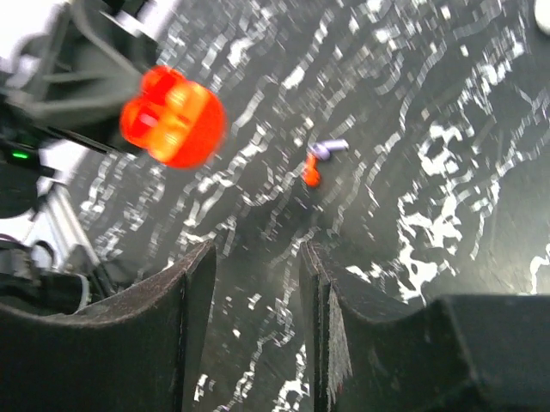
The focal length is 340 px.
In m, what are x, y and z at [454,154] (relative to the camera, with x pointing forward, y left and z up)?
(0.256, -0.136, 0.042)

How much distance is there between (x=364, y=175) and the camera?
293 mm

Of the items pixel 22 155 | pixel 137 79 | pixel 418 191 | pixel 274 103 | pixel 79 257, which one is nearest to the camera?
pixel 137 79

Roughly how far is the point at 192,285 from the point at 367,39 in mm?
327

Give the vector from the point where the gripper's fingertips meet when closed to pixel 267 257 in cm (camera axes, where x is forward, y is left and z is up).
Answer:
(17.5, -0.1, -3.0)

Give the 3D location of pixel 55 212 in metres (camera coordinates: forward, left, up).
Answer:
(0.632, 0.416, -0.006)

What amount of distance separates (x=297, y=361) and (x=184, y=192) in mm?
250

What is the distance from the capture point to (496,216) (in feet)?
0.747

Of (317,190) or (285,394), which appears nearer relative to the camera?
(285,394)

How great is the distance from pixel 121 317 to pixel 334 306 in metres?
0.047

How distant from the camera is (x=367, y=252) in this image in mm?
271

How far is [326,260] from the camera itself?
117 mm

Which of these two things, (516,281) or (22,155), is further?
(22,155)

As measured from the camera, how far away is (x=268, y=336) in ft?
0.976

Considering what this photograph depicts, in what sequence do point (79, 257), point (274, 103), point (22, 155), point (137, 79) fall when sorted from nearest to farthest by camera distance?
point (137, 79), point (22, 155), point (274, 103), point (79, 257)

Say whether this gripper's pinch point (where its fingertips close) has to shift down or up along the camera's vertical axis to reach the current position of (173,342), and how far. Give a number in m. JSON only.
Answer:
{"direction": "down", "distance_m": 0.017}

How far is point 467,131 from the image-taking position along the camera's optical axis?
0.256 metres

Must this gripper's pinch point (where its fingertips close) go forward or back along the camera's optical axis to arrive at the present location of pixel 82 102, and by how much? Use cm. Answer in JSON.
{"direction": "forward", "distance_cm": 5.0}

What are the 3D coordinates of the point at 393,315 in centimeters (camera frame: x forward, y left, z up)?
(6.7, -2.3, -2.1)

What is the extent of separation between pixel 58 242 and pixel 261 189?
1.432ft

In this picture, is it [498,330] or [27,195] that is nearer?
[498,330]

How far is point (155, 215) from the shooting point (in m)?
0.449

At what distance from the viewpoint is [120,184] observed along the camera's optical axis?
1.726 ft

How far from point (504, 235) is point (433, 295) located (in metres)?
0.061

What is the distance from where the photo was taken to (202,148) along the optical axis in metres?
0.197

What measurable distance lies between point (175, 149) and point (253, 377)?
21.2cm

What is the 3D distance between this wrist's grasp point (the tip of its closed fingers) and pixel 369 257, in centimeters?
14.7
